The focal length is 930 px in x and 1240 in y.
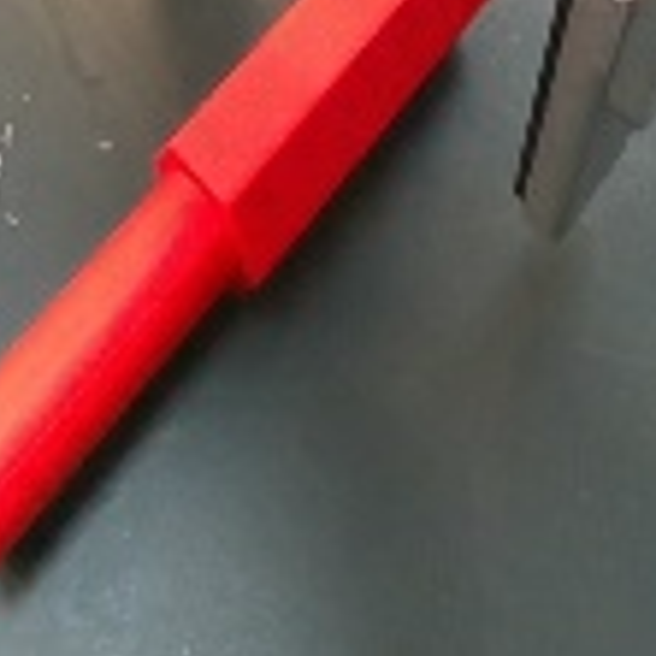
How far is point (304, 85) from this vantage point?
0.13 meters

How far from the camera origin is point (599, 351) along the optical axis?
0.14 meters

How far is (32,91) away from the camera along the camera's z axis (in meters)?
0.15

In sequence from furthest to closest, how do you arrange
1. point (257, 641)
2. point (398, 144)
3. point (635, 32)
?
point (398, 144) > point (257, 641) > point (635, 32)

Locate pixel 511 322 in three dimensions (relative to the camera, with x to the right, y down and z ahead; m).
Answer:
(0.028, -0.001, 0.141)

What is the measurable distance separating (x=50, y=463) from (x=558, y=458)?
0.229 feet

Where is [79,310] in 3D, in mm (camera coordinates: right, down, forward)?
(-33, -2, 122)

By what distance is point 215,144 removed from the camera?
5.00 inches

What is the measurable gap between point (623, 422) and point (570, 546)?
0.02m

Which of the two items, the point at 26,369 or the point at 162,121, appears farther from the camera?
the point at 162,121

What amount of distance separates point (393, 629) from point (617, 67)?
6.2cm

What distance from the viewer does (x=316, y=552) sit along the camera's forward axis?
0.427 ft

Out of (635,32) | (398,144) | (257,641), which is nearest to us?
(635,32)

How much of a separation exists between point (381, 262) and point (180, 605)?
0.05 m

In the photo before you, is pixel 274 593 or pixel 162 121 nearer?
pixel 274 593

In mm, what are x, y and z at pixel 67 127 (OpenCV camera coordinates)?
(-44, -25, 152)

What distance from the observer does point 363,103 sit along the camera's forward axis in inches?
5.33

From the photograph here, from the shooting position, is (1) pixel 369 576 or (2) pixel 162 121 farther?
(2) pixel 162 121

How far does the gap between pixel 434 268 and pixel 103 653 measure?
0.207 feet

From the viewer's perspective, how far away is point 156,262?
125 mm

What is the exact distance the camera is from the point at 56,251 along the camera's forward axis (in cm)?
14.4

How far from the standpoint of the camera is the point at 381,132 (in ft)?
0.50
